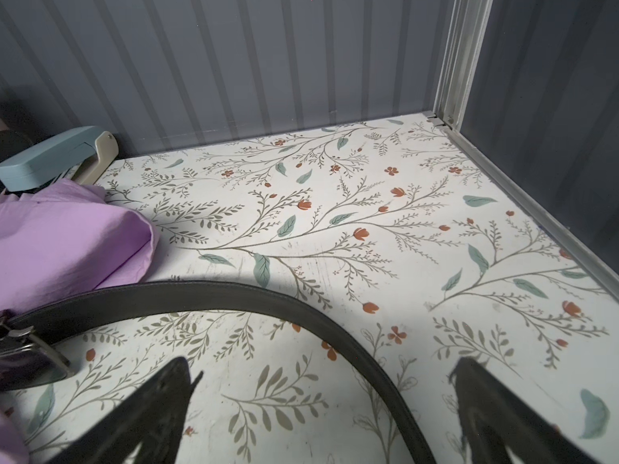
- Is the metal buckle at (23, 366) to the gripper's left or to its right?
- left
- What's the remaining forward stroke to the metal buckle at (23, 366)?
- 2.1 in
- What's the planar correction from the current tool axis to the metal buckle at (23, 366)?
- left by 7.8 in and down by 2.8 in
